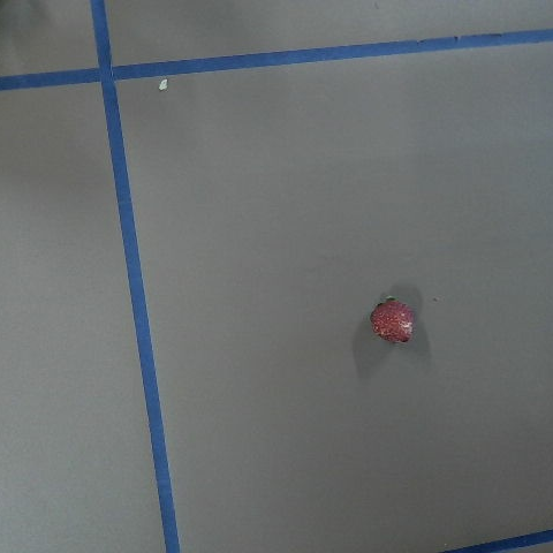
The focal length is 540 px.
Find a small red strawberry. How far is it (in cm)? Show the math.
Pixel: (391, 317)
Edge pixels: (374, 311), (412, 330)
Apparent size = sqrt((412 - 374)^2 + (330 - 311)^2) = 42 px
Actual size: about 3.0 cm
Distance from the camera = focal length * actual size / apparent size = 540 * 3.0 / 42 = 38.6 cm
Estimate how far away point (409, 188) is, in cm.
41.1
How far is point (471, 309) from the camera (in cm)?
41.8
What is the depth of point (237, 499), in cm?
40.1
